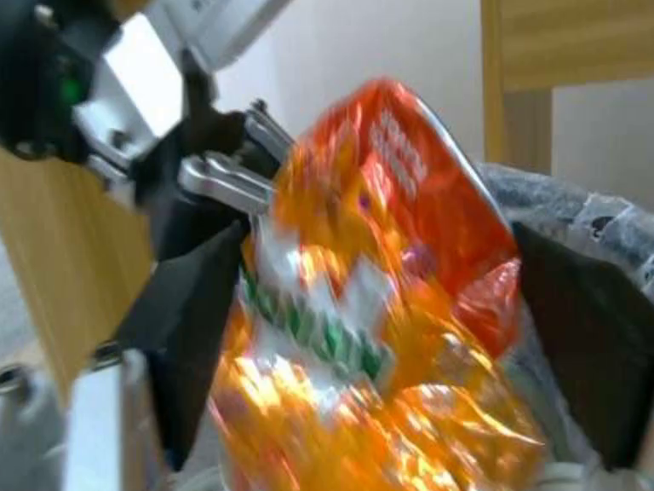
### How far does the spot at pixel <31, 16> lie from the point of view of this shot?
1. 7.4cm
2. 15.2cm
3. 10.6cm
2

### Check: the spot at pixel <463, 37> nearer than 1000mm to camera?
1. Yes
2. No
1

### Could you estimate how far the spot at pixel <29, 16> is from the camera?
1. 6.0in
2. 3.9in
1

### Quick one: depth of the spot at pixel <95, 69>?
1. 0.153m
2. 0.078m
1

